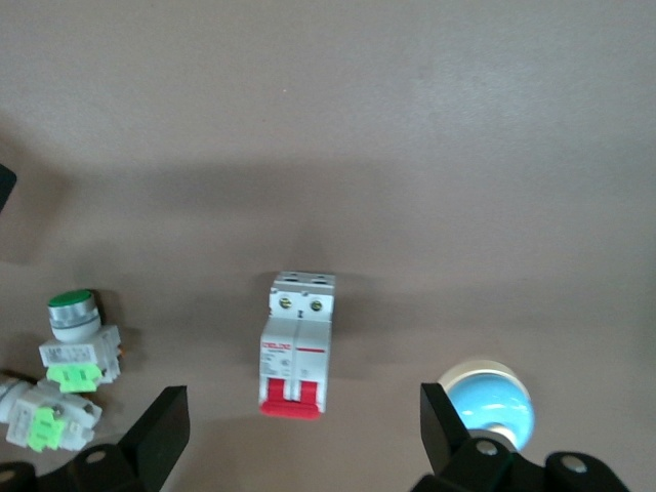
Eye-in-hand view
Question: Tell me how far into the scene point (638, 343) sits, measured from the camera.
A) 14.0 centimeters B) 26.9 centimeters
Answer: B

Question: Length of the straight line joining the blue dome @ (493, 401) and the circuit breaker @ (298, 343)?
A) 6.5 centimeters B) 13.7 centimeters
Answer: B

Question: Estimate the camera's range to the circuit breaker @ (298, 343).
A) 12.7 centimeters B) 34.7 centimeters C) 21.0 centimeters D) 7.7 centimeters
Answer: C

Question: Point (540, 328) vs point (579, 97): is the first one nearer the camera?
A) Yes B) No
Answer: B

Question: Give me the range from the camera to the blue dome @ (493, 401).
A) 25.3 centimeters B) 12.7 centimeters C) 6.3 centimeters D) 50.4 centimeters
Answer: A

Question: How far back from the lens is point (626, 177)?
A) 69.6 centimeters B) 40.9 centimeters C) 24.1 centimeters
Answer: C

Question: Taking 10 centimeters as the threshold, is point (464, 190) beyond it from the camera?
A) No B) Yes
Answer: B

